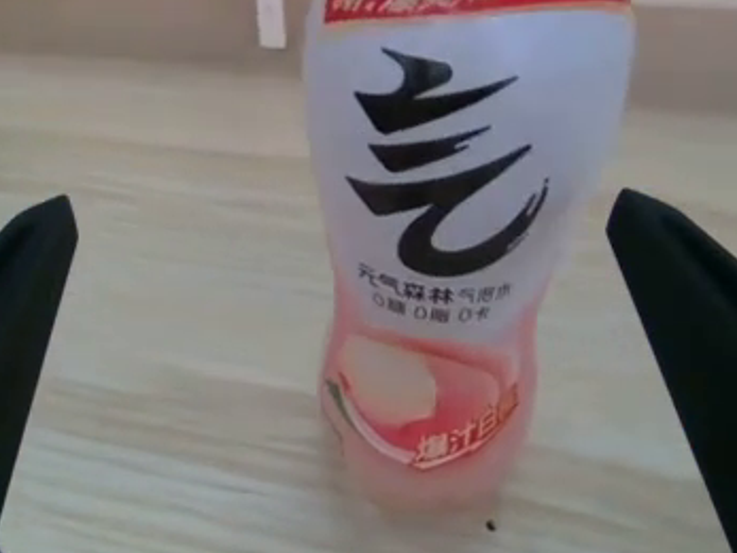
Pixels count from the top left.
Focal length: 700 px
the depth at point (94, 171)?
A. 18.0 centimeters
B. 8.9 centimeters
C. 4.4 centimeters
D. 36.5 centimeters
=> D
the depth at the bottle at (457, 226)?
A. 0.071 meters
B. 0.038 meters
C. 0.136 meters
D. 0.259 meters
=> C
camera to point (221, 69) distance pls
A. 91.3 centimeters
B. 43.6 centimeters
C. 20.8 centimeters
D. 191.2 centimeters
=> B
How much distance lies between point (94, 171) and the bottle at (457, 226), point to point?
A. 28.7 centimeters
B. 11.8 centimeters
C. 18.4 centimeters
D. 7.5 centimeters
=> A
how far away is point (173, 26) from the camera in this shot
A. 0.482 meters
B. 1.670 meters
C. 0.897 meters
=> A
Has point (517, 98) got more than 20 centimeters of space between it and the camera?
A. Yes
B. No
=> B
